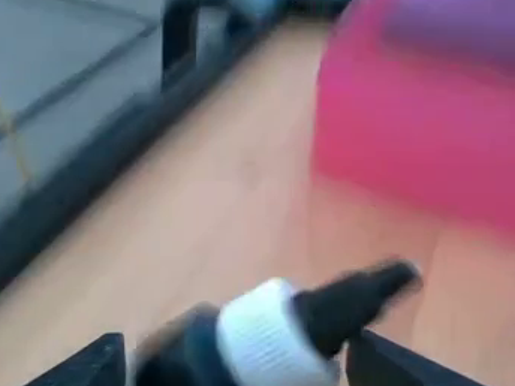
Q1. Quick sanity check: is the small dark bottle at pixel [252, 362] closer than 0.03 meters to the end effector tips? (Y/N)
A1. Y

